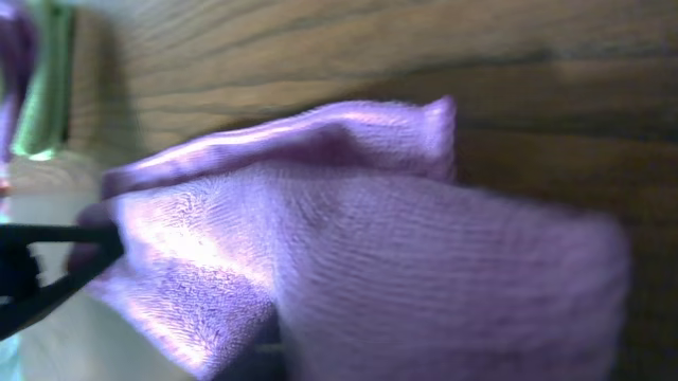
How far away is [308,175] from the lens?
0.106 metres

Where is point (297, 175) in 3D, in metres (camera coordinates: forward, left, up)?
(0.108, 0.012, 0.004)

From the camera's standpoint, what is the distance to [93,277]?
8.23 inches

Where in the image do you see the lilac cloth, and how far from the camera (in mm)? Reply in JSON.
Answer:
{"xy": [370, 233], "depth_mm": 82}

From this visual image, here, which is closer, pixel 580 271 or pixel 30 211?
pixel 580 271

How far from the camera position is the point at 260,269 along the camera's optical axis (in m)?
0.118

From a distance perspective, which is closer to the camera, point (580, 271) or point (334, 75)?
point (580, 271)

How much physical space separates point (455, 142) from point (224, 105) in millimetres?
108

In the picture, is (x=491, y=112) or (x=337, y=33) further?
(x=337, y=33)

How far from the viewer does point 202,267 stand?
0.502ft

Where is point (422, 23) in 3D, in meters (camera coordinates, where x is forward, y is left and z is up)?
(0.090, -0.023, 0.044)

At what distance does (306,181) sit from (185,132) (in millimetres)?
105

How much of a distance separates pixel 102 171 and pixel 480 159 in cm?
29.1

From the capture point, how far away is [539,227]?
0.221 ft

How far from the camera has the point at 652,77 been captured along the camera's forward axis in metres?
0.062

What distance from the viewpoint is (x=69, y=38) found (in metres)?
0.313

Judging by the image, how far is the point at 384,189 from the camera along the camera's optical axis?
0.284ft

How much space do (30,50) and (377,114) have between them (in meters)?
0.356
